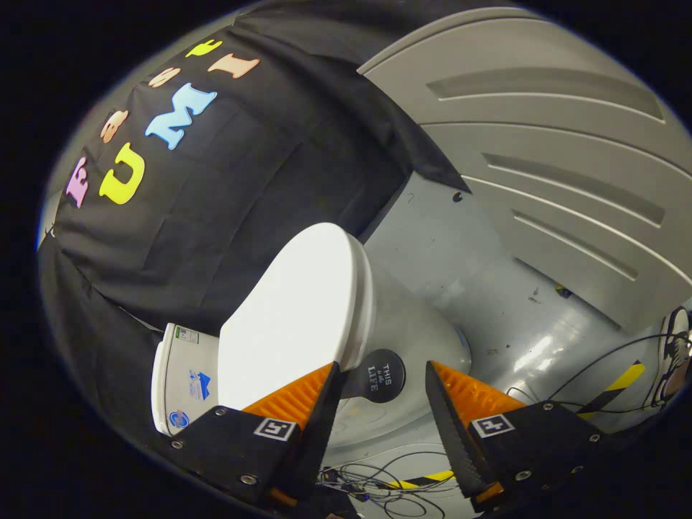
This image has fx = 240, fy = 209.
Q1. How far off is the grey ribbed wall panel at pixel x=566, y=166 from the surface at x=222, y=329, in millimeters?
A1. 687mm.

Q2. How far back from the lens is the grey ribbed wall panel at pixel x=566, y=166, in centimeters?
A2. 11.9cm.

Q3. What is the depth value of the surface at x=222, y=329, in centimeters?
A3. 50.2cm.

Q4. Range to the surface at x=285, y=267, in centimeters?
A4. 38.2cm.

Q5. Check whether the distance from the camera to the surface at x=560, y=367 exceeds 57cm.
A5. No.

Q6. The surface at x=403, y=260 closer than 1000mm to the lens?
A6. Yes.

